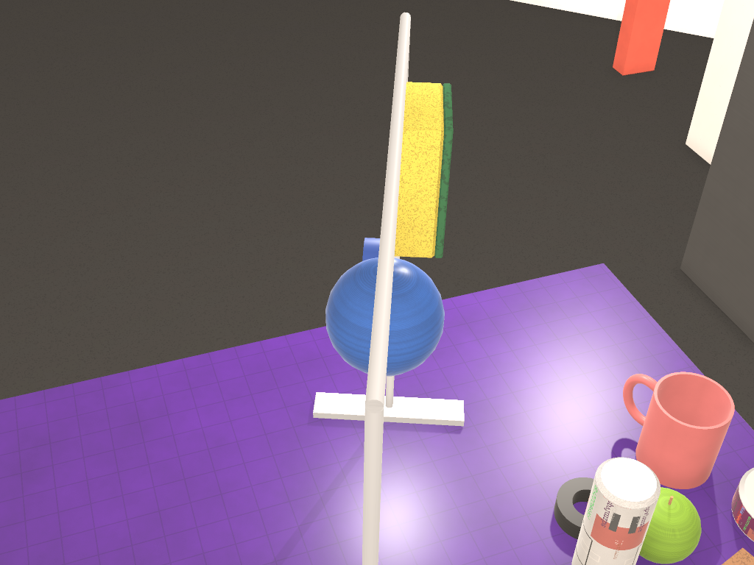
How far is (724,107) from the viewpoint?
2676 millimetres

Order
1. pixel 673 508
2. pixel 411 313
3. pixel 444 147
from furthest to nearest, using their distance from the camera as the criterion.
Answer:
pixel 673 508, pixel 444 147, pixel 411 313

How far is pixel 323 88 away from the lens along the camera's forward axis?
3129mm

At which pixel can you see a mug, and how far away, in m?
(676, 440), 0.873 m

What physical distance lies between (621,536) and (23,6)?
353.0 cm

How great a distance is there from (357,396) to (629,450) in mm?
290

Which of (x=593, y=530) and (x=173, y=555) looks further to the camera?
(x=173, y=555)

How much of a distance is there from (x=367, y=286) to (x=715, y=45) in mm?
2489

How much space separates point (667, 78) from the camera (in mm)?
3244

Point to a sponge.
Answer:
[424, 170]

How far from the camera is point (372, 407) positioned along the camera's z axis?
386mm

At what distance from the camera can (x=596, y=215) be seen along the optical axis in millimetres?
2574

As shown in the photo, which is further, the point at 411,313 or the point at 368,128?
the point at 368,128

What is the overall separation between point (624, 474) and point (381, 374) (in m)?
0.43

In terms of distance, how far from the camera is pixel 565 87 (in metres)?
3.17

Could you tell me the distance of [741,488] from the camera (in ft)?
2.86

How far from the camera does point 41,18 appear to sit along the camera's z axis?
352.8 cm

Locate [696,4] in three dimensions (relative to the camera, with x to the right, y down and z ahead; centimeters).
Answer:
(121.6, -105.7, 347.0)

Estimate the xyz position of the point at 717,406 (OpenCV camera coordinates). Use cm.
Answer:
(33.9, 12.3, 90.8)
